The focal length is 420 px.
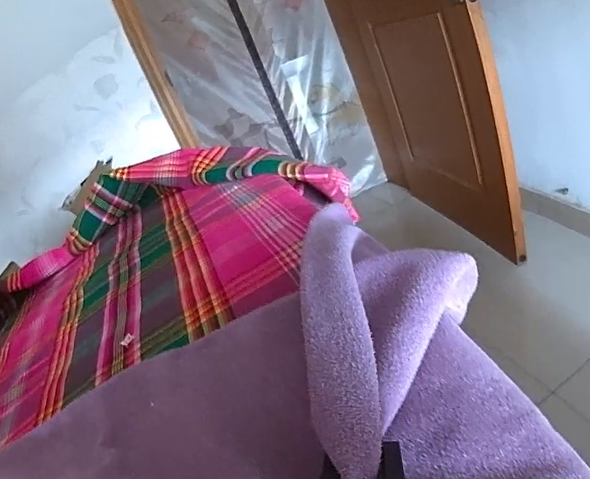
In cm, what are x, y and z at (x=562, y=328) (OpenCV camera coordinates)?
(69.0, 20.2, 92.0)

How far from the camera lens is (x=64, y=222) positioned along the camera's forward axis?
1.452 metres

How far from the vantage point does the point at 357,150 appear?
6.775 feet

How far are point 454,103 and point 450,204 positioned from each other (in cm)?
46.9

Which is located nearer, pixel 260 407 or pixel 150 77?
pixel 260 407

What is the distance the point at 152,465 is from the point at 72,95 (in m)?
1.553

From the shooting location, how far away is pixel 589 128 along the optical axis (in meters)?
1.021

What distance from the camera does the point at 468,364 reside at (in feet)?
0.447

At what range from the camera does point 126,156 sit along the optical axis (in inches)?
57.77

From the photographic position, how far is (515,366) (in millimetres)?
897

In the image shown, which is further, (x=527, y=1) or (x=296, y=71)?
(x=296, y=71)

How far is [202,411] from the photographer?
152 millimetres

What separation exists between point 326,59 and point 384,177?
2.232 feet

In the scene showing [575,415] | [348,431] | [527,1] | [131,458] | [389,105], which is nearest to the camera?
[348,431]

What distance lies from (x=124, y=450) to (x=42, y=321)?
1.171 feet

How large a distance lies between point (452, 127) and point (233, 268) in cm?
117.2

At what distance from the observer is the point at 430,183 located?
1624 mm

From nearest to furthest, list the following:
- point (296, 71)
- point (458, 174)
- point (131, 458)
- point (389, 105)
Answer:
point (131, 458)
point (458, 174)
point (389, 105)
point (296, 71)

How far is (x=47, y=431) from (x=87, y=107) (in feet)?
4.801

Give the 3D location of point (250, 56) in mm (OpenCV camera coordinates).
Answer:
(-221, -826, 1768)

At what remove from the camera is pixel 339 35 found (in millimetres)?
1819

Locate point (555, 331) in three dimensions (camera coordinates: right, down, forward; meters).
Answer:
(0.668, 0.212, 0.923)

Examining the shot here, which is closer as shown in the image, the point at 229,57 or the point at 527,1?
the point at 527,1
